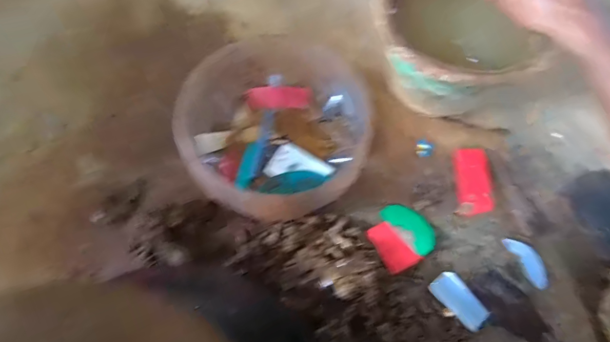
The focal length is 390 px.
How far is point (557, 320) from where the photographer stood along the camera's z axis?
1.645ft

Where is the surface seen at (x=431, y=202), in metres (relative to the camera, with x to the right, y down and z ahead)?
(0.189, 0.047, 0.573)

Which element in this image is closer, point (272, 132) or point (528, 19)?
point (528, 19)

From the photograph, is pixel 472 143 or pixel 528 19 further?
pixel 472 143

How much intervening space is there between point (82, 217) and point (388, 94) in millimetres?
496

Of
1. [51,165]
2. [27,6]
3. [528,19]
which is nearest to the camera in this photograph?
[528,19]

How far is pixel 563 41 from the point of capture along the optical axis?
0.360 m

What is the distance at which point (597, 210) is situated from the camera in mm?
545

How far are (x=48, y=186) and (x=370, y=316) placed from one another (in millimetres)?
470

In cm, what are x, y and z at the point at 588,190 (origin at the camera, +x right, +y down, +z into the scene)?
(41.1, 2.9, 55.2)

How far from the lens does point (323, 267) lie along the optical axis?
0.488m

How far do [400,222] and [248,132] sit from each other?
266 millimetres

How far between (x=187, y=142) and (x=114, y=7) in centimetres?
38.2

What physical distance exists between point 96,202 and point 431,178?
1.616 feet

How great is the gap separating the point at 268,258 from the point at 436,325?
0.780ft

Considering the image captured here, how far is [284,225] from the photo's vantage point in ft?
1.762

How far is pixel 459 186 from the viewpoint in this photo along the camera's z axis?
1.907 ft

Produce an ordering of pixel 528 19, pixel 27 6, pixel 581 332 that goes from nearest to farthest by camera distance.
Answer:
pixel 528 19
pixel 581 332
pixel 27 6

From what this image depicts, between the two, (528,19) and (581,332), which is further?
(581,332)

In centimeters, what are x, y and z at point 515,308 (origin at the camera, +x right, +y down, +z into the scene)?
(28.1, 18.4, 50.8)

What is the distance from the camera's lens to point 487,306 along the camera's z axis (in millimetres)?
511

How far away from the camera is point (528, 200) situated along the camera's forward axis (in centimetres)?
57.3

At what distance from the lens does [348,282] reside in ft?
1.531
